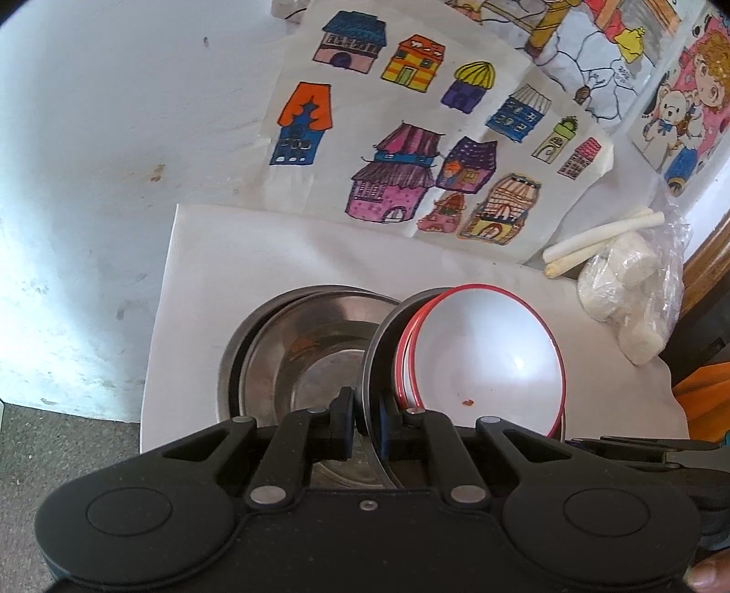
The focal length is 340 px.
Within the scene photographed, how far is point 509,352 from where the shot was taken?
170mm

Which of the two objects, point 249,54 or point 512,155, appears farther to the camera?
point 512,155

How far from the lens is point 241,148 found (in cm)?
24.4

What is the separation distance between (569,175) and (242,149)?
0.35 metres

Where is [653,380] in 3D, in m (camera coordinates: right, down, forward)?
(0.487, 0.111, 0.424)

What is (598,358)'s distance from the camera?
1.270 feet

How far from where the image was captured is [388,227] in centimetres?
35.0

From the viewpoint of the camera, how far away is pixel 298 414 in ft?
0.33

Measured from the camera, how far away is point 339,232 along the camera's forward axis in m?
0.32

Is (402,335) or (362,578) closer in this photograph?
(362,578)

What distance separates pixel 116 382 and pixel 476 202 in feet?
2.09

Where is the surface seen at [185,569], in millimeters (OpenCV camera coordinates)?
(-28, 39, 36)

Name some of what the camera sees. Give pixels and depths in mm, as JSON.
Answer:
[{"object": "white mat", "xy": [228, 255], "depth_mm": 250}]

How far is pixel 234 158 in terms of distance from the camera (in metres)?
0.25

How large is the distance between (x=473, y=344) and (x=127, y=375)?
56.8 centimetres

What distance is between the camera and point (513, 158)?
0.30 meters

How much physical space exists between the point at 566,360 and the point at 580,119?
273 millimetres

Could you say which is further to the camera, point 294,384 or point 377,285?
point 377,285
